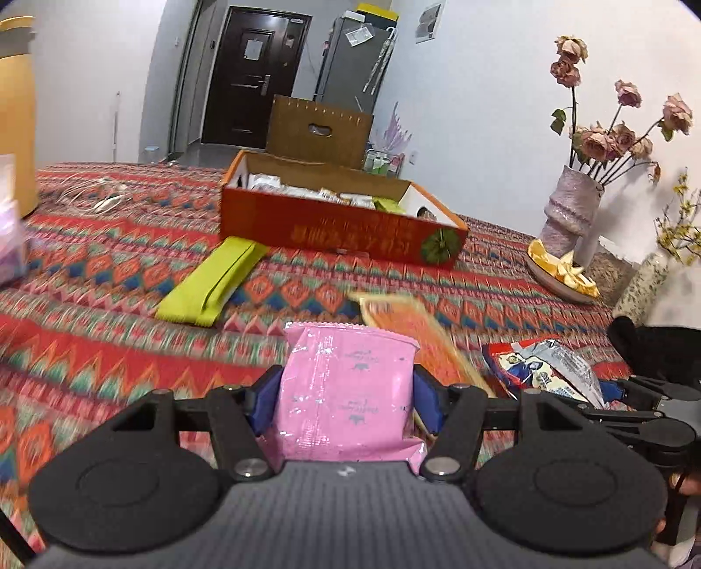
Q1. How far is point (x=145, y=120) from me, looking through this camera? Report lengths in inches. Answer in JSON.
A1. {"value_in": 81.0}

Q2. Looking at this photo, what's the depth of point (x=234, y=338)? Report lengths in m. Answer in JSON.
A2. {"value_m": 0.247}

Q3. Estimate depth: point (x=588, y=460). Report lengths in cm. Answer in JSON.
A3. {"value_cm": 4.9}

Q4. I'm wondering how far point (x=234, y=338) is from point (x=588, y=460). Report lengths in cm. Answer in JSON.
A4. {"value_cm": 24.3}

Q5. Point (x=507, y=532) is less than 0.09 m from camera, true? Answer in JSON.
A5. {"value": true}

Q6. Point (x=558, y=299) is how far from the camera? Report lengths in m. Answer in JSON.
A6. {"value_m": 0.501}

